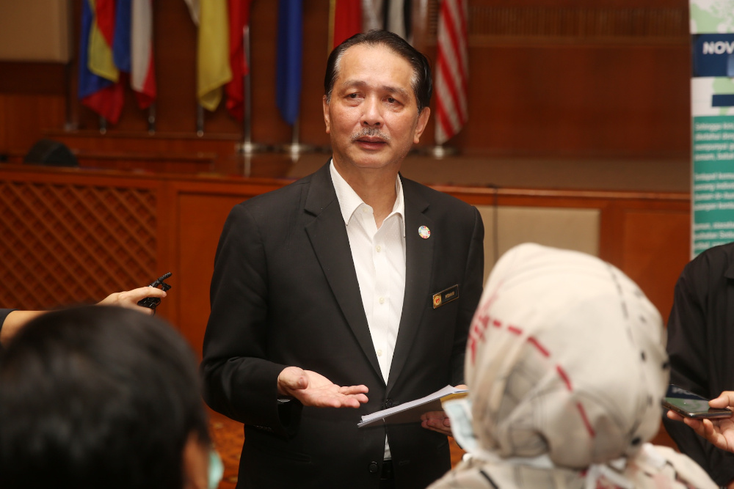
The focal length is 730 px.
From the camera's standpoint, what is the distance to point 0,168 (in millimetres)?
4137

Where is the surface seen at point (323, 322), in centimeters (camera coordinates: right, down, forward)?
(-10, 18, 164)

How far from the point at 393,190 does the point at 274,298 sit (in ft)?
1.39

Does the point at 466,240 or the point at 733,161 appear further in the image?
the point at 733,161

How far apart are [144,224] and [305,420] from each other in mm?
2584

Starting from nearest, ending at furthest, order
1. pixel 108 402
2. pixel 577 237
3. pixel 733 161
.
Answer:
1. pixel 108 402
2. pixel 733 161
3. pixel 577 237

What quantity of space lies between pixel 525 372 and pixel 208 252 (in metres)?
3.23

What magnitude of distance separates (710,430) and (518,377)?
748 millimetres

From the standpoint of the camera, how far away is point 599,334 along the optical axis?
79cm

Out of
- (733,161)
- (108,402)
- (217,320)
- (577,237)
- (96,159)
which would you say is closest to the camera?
(108,402)

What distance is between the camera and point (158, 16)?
6.11 metres

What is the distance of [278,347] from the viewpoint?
1667 millimetres

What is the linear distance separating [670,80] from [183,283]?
418 centimetres

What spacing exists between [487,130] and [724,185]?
11.7ft

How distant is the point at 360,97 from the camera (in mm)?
1780

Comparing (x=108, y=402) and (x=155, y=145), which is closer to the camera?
(x=108, y=402)

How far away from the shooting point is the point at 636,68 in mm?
5812

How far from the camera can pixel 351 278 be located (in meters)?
1.66

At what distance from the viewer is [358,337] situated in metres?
1.62

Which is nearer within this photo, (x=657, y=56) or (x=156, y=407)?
(x=156, y=407)

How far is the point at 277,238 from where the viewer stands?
166 cm

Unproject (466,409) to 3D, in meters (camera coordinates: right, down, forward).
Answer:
(0.13, 0.21, 0.95)

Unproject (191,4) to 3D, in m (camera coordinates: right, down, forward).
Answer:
(-1.39, -1.91, 5.82)
